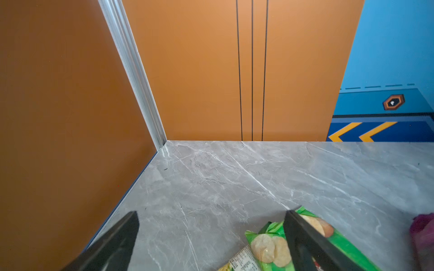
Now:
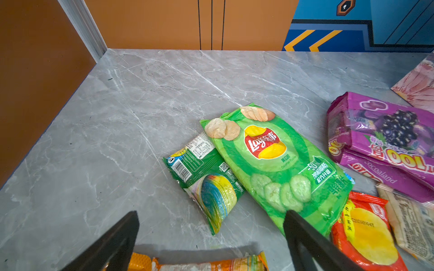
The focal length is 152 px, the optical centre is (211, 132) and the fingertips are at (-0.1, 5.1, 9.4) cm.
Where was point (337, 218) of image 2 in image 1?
out of view
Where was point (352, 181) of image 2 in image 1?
out of view
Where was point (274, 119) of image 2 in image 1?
[333, 237]
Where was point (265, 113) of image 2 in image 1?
[320, 226]
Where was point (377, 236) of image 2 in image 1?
out of view
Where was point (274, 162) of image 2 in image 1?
out of view
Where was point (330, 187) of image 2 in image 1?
out of view
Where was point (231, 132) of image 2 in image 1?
[281, 254]
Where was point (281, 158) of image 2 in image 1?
out of view
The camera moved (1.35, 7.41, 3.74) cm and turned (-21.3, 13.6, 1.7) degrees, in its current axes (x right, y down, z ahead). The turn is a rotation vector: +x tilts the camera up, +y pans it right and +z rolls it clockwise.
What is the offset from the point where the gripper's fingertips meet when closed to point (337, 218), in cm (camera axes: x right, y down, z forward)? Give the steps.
In image 1: out of view, so can't triangulate
Estimated depth ≈ 21.2 cm
Right of the camera ≈ 17.6 cm
Down from the camera ≈ 11.1 cm
Offset = (right, down, depth) - fingertips = (17.6, 11.1, 21.2) - (-0.1, 5.1, 9.4) = (17.7, 6.0, 11.8) cm
Would closing now pinch that exact spot? no
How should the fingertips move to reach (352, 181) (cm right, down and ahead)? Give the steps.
In image 1: out of view, so can't triangulate
Estimated depth ≈ 23.8 cm
Right of the camera ≈ 22.0 cm
Down from the camera ≈ 7.2 cm
Offset = (right, down, depth) - fingertips = (22.0, 7.2, 23.8) - (-0.1, 5.1, 9.4) = (22.1, 2.1, 14.4) cm
Would closing now pinch that exact spot? no
